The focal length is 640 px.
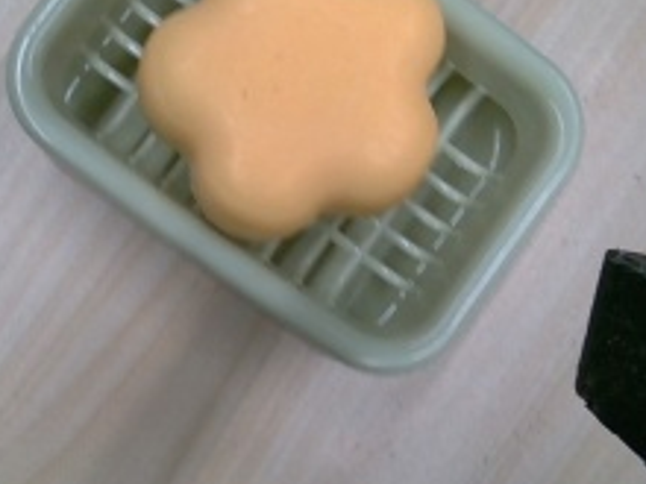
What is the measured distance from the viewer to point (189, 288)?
172 millimetres

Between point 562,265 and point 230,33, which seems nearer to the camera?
point 230,33

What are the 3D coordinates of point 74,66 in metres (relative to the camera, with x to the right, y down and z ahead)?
(-0.061, -0.043, 0.150)

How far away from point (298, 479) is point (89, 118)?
0.112 metres

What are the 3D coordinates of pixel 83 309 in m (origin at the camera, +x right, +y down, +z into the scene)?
(-0.066, 0.018, 0.167)

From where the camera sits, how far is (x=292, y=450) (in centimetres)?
17.5

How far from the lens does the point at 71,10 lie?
0.141 metres

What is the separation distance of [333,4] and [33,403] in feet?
0.413

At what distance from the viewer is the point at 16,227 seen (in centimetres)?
16.4

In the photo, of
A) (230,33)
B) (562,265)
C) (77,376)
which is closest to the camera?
(230,33)

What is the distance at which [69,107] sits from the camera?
0.149 m

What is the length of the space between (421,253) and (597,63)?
0.080 metres

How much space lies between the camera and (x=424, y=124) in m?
0.134

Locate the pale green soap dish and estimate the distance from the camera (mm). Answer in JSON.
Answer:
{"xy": [368, 338], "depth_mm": 148}

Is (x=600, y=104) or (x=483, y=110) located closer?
(x=483, y=110)

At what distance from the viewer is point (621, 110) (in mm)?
196

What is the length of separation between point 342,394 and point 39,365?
3.30 inches

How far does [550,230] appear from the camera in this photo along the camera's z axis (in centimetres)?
19.1
